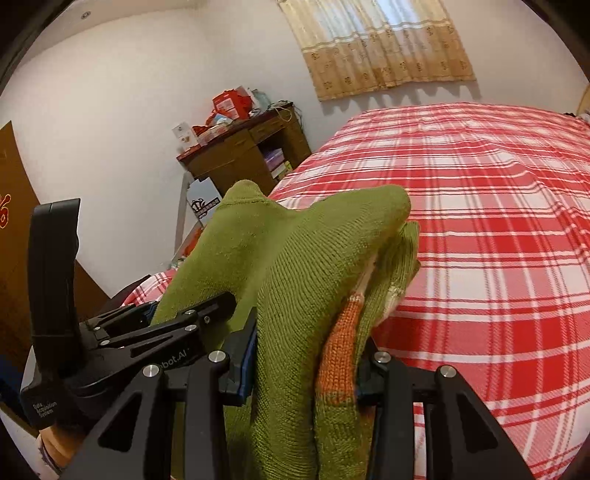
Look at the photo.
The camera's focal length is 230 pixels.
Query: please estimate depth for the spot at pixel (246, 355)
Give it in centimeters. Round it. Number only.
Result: 8
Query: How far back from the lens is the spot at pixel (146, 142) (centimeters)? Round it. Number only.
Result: 136
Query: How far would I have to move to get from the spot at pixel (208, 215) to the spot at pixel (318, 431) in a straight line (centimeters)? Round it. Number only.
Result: 197
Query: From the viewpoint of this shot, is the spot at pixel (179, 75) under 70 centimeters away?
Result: no
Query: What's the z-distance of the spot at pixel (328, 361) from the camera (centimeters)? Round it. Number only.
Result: 7
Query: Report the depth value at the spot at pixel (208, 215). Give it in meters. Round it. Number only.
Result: 1.82
